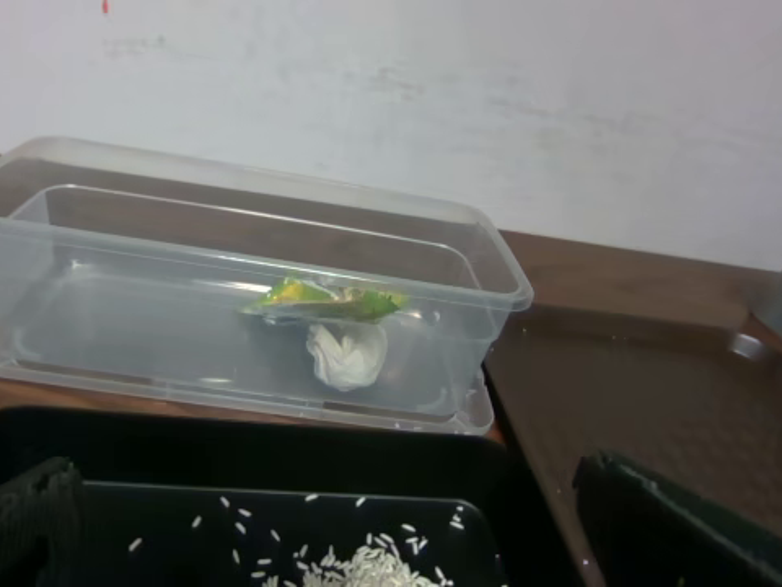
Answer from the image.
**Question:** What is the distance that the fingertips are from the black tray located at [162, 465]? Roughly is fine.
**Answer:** Estimated at 19 centimeters.

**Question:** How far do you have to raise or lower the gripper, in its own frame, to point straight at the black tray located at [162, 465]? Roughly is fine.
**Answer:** It's 12 centimeters down in the gripper's frame.

